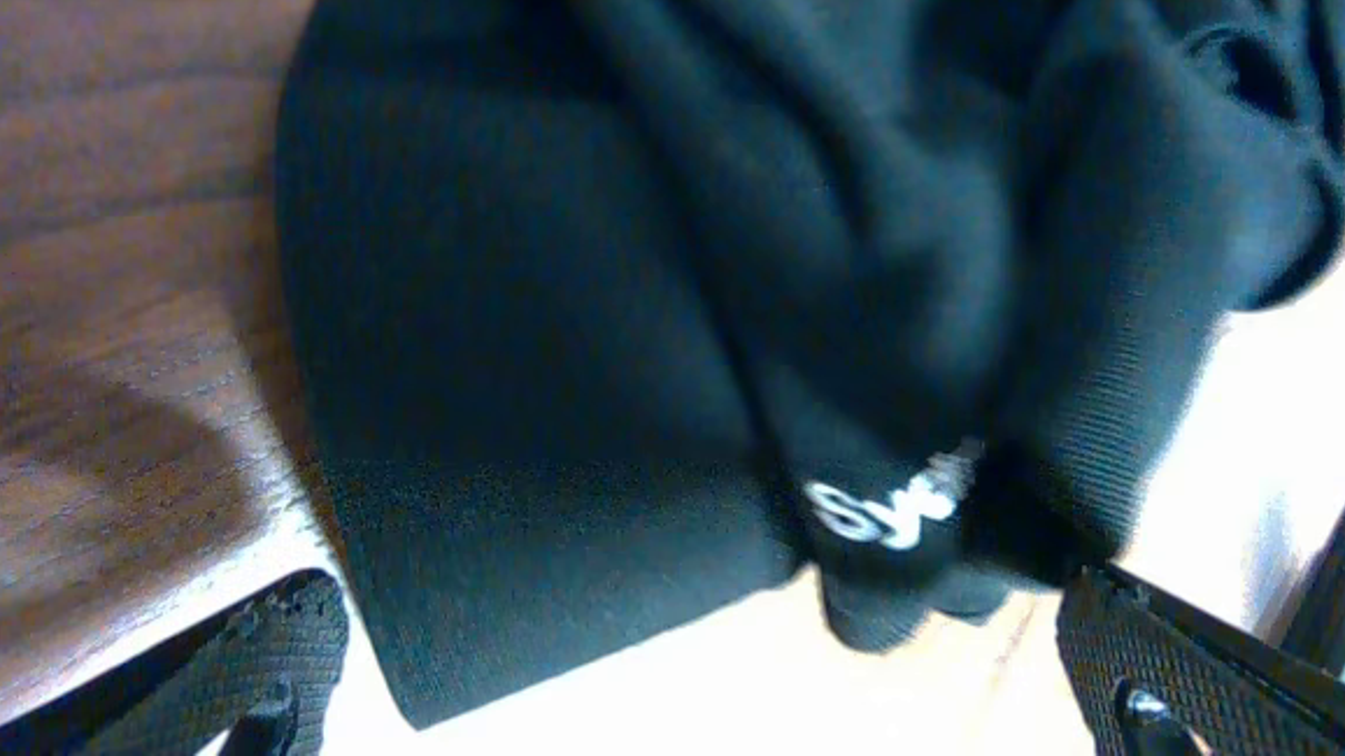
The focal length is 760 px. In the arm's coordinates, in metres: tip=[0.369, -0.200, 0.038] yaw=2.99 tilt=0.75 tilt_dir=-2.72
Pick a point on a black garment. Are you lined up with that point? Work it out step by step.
Black garment: pixel (585, 103)
Spot straight below the gripper: (570, 534)
Error right in the picture ≈ 0.005 m
Error up in the picture ≈ 0.069 m
Picture right, in the arm's axes = (cos(yaw), sin(yaw)) = (cos(2.99), sin(2.99)) = (-0.989, 0.151)
Picture up, in the arm's axes = (-sin(yaw), cos(yaw)) = (-0.151, -0.989)
Move = error right × picture right + error up × picture up = 0.005 × (-0.989, 0.151) + 0.069 × (-0.151, -0.989) = (-0.015, -0.067) m
Target = tip + move = (0.369, -0.200) + (-0.015, -0.067) = (0.354, -0.267) m
Length of the move = √((-0.015)² + (-0.067)²) = 0.069 m
Lined up (within 0.02 m)? 0.069 ≥ 0.02, so no
